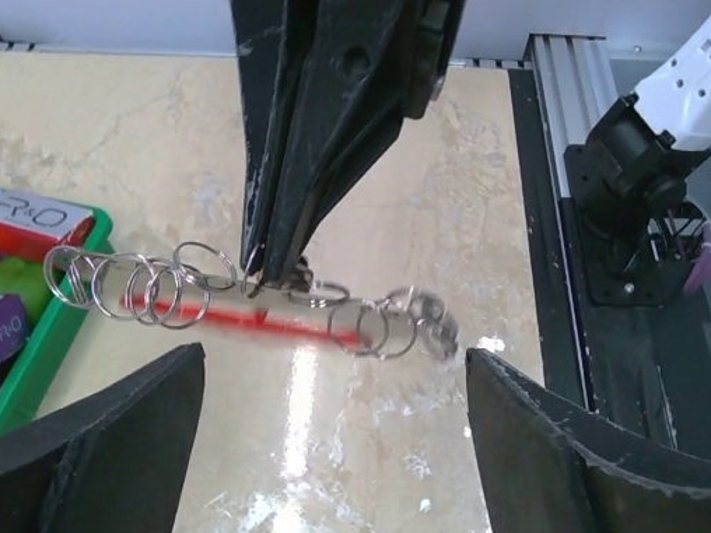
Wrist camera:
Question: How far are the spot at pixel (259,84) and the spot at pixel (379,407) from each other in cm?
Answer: Approx. 36.9 cm.

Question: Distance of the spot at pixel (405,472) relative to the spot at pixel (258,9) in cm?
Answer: Approx. 39.4 cm.

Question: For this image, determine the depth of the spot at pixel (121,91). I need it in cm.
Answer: Approx. 68.0 cm.

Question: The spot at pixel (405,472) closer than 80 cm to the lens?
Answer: Yes.

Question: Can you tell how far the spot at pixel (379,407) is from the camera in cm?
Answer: Approx. 47.7 cm.

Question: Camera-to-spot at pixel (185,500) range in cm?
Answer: Approx. 44.1 cm.

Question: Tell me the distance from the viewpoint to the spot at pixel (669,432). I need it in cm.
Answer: Approx. 45.6 cm.

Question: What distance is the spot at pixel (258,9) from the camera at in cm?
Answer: Approx. 14.3 cm.

